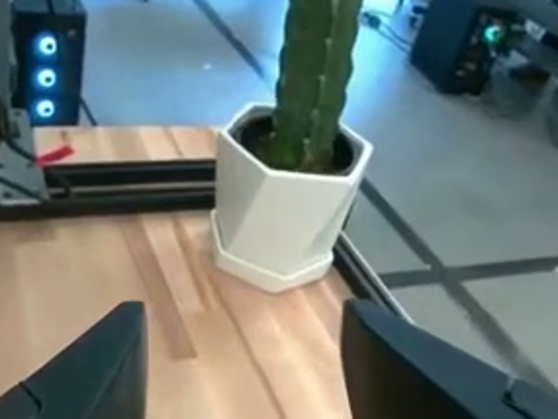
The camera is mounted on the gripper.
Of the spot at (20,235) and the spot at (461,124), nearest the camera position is the spot at (20,235).
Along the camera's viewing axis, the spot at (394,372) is 87 mm out.
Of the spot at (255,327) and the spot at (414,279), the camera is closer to the spot at (255,327).
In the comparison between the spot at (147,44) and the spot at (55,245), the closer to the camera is the spot at (55,245).
